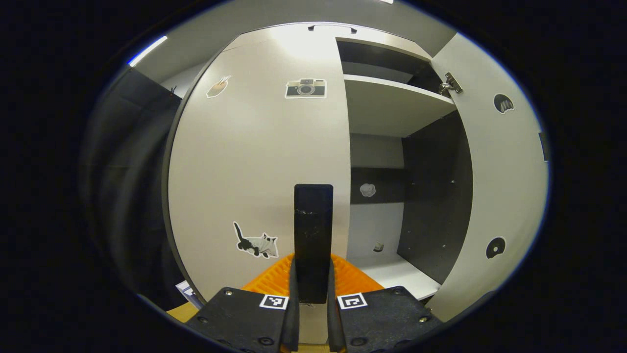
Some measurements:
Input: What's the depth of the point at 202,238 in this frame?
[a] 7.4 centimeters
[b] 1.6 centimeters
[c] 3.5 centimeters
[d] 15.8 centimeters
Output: d
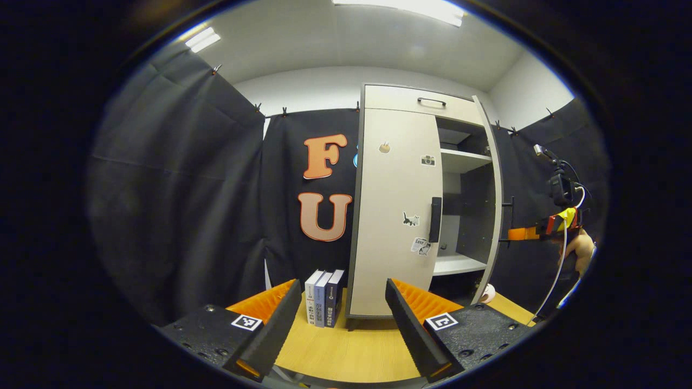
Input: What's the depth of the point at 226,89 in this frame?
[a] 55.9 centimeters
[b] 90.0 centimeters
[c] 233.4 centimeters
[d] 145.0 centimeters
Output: a
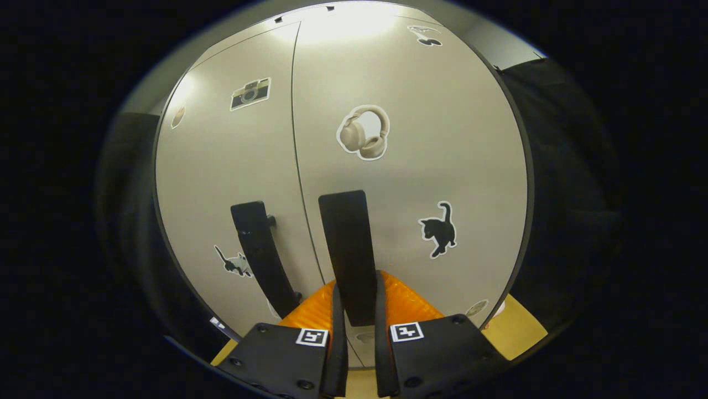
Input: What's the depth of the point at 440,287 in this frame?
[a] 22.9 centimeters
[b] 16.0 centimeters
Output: b
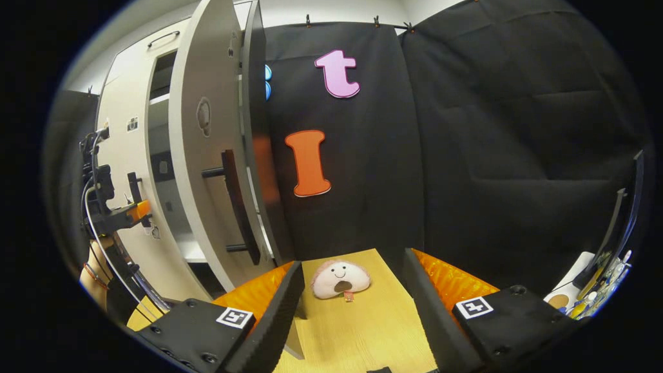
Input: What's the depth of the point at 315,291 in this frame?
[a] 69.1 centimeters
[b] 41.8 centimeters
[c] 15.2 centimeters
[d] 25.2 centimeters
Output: a
